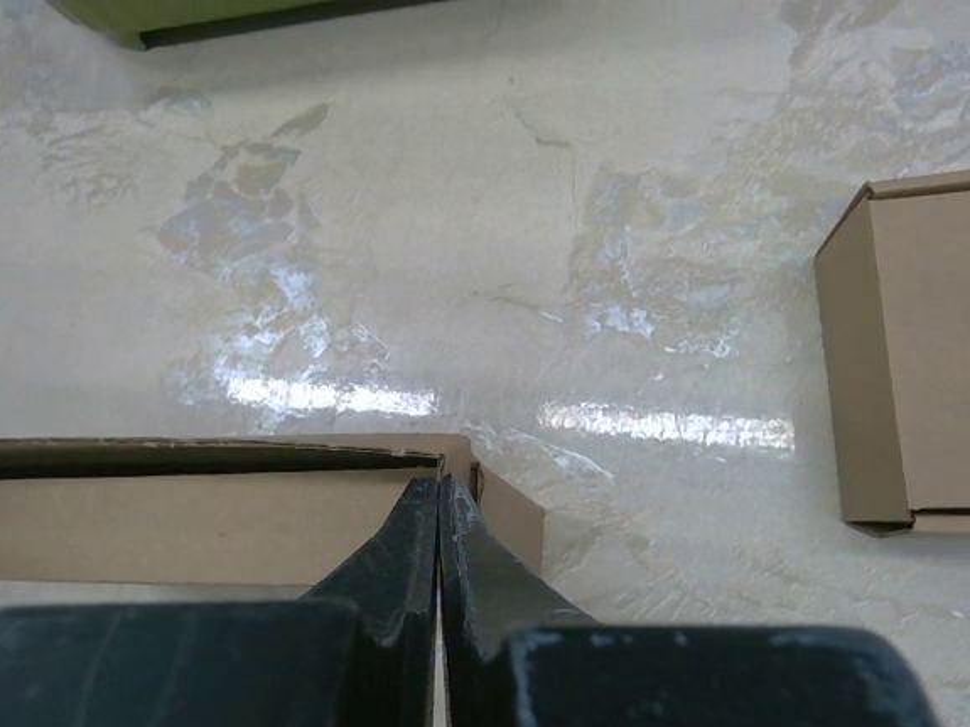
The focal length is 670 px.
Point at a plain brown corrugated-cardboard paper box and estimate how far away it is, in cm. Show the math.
Location: (893, 262)
Endpoints: (892, 181), (892, 532)
Size in the image = 532 - 181 = 351 px
Physical size ~ 11.4 cm
Distance = focal length * physical size / size in the image = 670 * 11.4 / 351 = 21.8 cm
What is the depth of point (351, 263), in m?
0.33
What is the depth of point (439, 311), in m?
0.31
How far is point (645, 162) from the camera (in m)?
0.30
